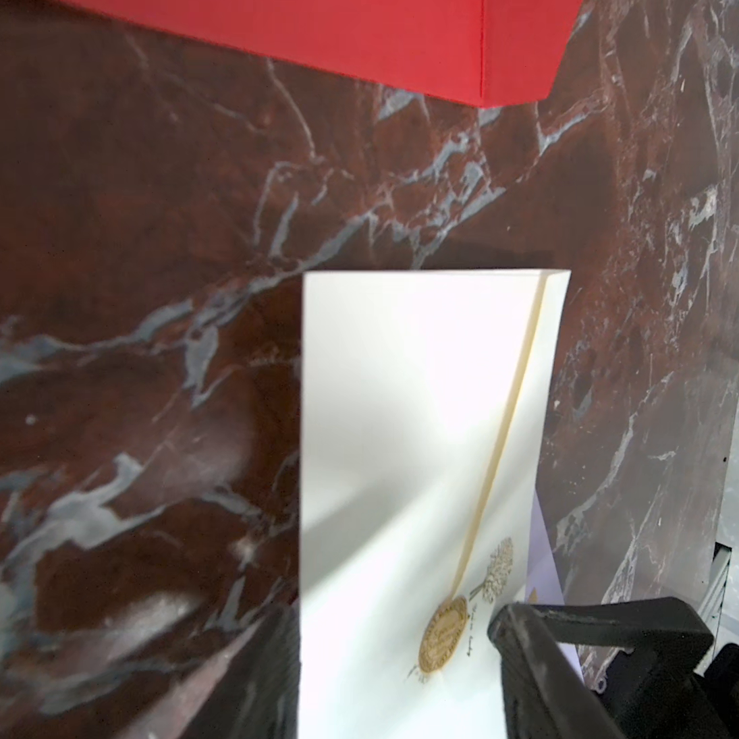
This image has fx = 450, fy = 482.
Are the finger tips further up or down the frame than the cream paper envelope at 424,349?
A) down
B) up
A) down
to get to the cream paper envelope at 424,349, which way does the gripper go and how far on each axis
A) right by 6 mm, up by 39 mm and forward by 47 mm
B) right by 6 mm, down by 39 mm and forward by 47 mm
A) right by 6 mm, up by 39 mm and forward by 47 mm
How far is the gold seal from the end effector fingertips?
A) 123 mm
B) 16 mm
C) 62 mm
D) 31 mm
C) 62 mm
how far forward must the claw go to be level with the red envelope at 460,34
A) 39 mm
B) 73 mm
B) 73 mm
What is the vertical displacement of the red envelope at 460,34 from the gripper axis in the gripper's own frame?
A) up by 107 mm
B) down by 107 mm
A) up by 107 mm
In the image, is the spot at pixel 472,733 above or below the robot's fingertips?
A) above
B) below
B) below
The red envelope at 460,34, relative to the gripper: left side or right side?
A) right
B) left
A) right
